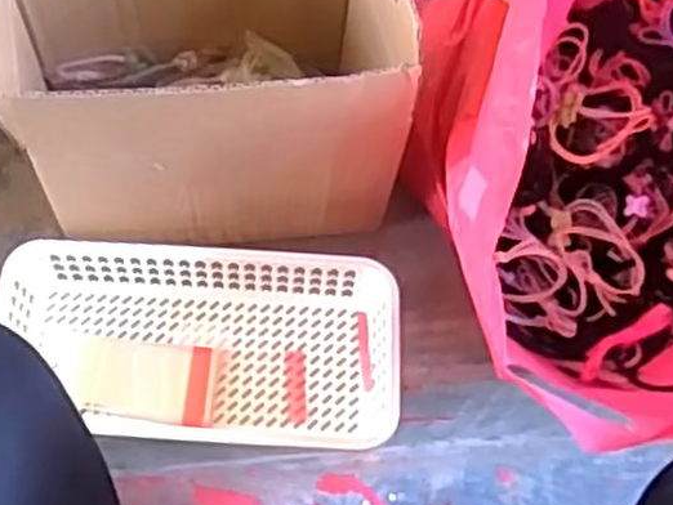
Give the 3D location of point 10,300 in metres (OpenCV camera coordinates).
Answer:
(-0.222, 0.033, 0.610)

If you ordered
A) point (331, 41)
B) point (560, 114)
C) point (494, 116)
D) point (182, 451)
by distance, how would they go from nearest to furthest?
point (494, 116)
point (560, 114)
point (331, 41)
point (182, 451)

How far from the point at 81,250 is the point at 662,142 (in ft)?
1.283

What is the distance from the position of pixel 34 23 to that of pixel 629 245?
41.4cm

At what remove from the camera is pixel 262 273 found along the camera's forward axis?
2.125 feet

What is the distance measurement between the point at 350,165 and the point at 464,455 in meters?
0.337

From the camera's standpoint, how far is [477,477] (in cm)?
81.2

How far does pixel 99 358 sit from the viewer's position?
0.638 metres

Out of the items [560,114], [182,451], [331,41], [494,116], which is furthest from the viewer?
[182,451]

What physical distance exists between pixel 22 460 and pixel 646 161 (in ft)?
1.420

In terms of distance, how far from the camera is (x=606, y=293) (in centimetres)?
59.0

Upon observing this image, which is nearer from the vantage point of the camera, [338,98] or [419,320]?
[338,98]

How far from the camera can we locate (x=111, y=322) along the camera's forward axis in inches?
25.23

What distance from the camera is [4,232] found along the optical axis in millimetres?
670

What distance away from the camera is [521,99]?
46.8 cm

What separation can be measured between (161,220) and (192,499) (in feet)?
0.920

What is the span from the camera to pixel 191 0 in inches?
24.47

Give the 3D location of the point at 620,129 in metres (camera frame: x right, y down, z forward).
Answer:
(0.177, -0.079, 0.610)

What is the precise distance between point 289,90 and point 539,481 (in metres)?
0.470

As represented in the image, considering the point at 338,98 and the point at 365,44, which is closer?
the point at 338,98

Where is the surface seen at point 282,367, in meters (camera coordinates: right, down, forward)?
(-0.038, 0.079, 0.641)

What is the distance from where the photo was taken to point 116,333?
25.26 inches

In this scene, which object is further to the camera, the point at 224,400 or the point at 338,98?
the point at 224,400
